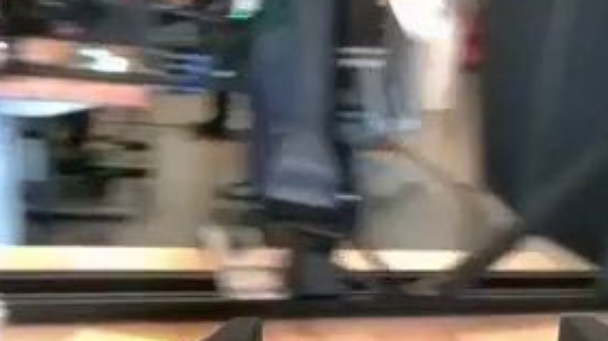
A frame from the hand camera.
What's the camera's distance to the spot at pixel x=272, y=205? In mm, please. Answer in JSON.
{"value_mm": 648}
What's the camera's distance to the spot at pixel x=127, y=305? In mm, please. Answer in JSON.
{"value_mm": 632}
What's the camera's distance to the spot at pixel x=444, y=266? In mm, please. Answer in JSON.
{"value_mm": 788}
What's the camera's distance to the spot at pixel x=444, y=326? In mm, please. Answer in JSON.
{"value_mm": 682}
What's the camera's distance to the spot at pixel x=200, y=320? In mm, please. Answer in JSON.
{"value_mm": 645}
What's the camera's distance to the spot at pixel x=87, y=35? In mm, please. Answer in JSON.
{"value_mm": 2209}
